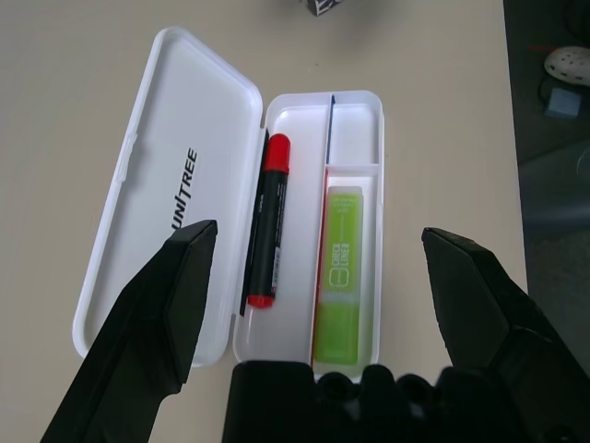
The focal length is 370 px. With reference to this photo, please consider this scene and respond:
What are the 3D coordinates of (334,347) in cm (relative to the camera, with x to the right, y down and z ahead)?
(2.3, 7.1, 21.2)

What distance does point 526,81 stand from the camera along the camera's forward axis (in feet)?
3.863

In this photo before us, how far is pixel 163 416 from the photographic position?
0.226m

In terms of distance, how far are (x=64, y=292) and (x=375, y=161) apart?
0.819 ft

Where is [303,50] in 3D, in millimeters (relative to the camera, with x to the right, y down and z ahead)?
(7, -149, 310)

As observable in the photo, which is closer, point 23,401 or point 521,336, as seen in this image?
point 521,336

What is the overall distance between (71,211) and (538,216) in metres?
0.462

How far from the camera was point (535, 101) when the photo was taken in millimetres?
1151

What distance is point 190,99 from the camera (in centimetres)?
23.2

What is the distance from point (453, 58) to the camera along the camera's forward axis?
276mm

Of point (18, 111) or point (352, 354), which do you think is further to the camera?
point (18, 111)

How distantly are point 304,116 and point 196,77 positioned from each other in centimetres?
8.5

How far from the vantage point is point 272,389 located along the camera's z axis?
0.062 m

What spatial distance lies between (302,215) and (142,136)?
0.369ft

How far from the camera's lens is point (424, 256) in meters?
0.231

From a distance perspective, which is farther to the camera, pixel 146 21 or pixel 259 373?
pixel 146 21

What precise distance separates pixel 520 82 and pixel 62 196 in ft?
4.429

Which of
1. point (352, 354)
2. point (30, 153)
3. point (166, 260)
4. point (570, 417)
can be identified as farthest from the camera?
point (30, 153)

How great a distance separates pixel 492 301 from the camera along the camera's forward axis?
0.081 meters

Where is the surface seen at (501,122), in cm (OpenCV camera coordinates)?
(14.3, -7.1, 25.1)

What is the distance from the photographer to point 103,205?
293mm

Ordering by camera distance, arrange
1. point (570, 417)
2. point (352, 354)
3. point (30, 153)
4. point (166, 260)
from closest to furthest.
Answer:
point (570, 417) < point (166, 260) < point (352, 354) < point (30, 153)

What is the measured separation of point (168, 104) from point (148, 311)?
17.4cm
